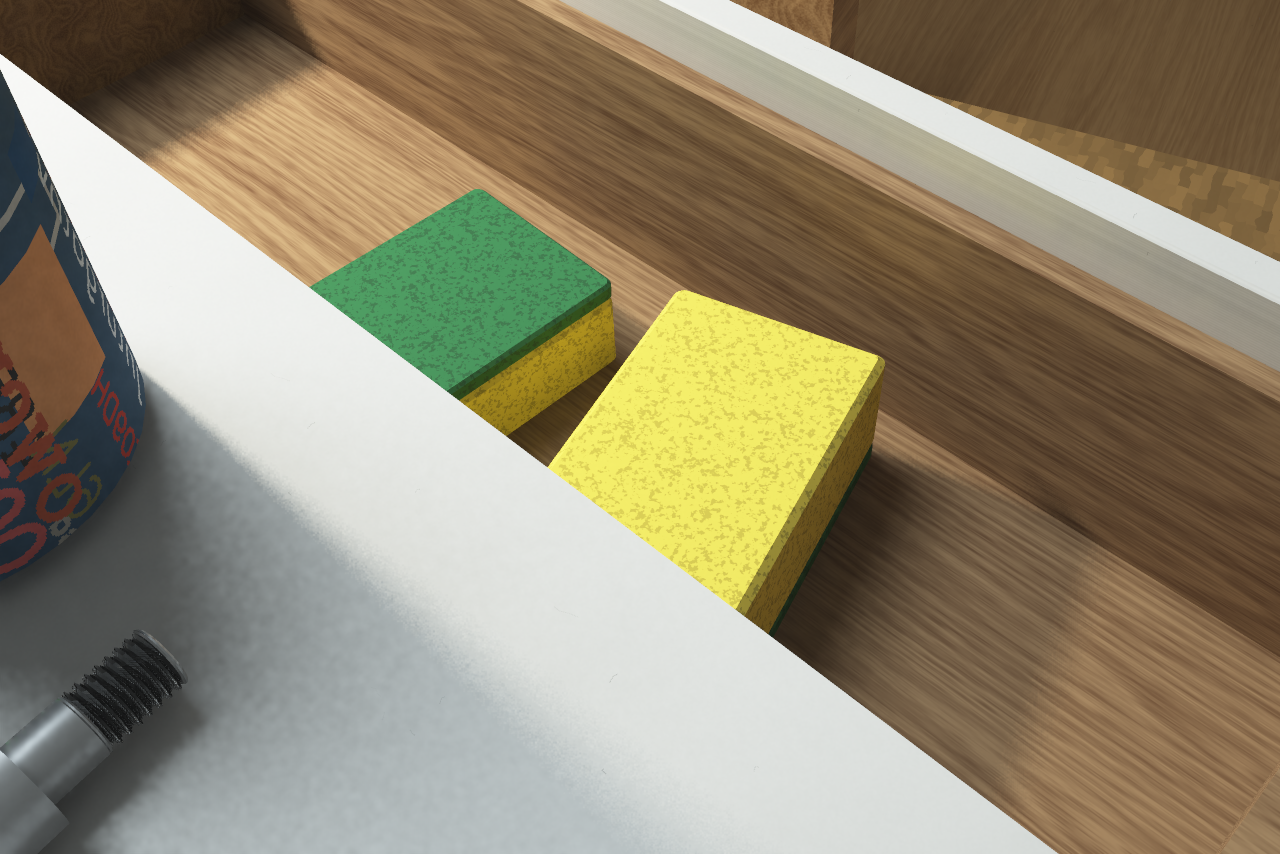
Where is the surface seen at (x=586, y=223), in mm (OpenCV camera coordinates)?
(-18, -67, 440)

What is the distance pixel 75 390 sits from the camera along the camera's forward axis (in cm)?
22.0

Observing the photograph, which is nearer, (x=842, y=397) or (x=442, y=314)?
(x=842, y=397)

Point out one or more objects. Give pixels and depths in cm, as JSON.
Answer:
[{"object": "sponge", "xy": [730, 447], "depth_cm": 32.6}]

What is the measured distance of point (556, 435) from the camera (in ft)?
1.255

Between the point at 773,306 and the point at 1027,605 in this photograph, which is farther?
the point at 773,306

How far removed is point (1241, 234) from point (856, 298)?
824 millimetres

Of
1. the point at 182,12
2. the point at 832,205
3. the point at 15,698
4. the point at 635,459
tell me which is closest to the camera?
the point at 15,698

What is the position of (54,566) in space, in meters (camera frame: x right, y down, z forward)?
(-0.102, 0.024, 0.233)

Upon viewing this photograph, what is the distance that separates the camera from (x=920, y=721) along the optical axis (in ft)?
1.050

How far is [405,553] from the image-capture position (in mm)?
232

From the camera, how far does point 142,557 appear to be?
0.766 ft

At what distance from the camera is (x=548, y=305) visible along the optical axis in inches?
14.60

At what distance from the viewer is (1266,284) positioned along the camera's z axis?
282 millimetres

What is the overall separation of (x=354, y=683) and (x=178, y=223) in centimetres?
12.7

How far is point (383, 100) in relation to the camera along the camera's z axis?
0.491m

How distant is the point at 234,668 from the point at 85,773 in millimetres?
28

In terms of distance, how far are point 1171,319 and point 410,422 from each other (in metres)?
0.172
